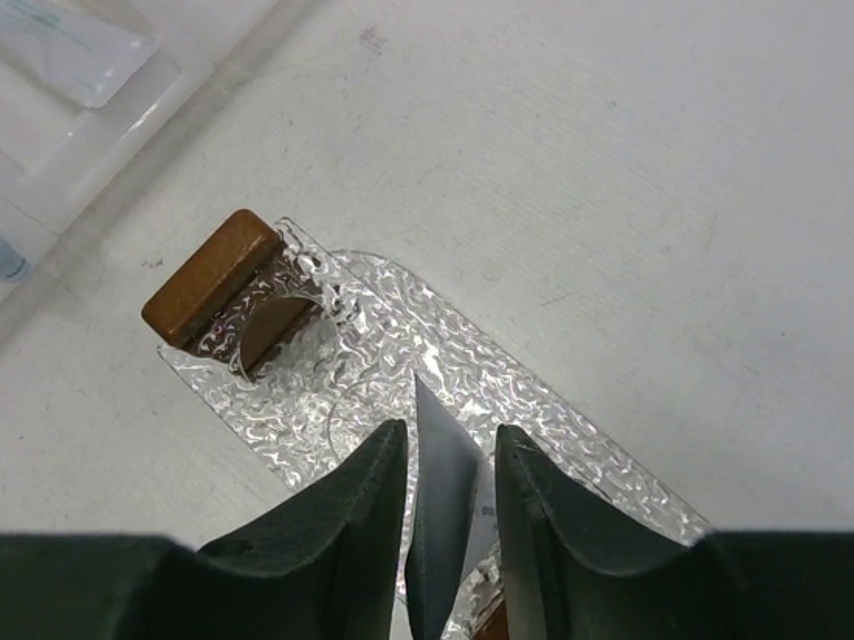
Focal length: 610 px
[request] The toothpaste tube on the left side of the tool?
A: Yes
B: No
[reply] A
[request] If we only count the gripper's forward direction, how far is the toothpaste tube from the fingertips?
A: 146mm
B: 234mm
[reply] B
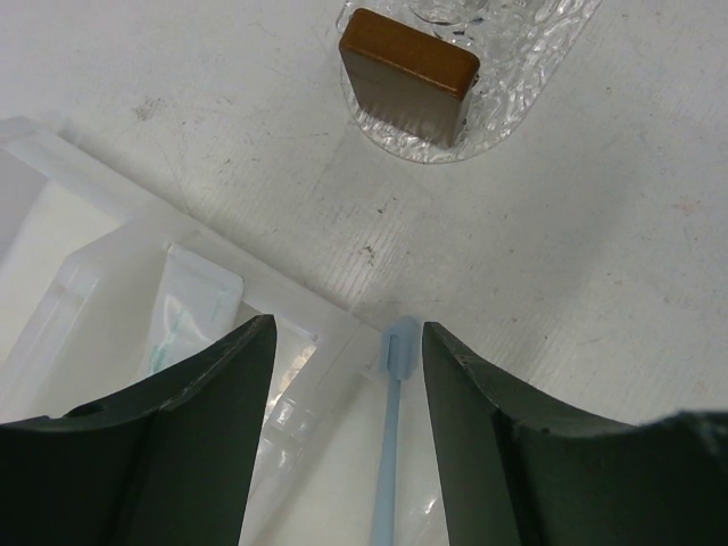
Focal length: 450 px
[request] The toothbrush on the left side of the tool?
A: Yes
B: No
[reply] B
[request] If we only count the gripper's forward direction, how far is the toothbrush from the fingertips?
A: 25mm
B: 99mm
C: 50mm
[reply] A
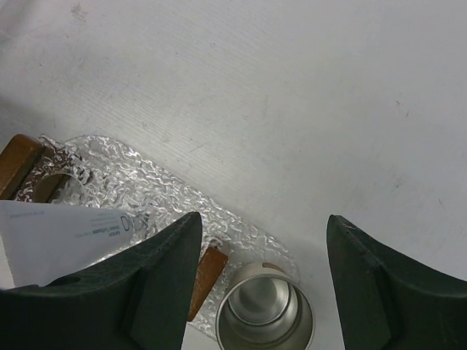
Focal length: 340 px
[request] The pale toothpaste tube on the left side of the tool?
A: Yes
B: No
[reply] A
[request] If we only count the gripper's forward direction, how far is the brown block near (214, 261) from the fingertips?
A: 18mm
B: 38mm
C: 79mm
[reply] B
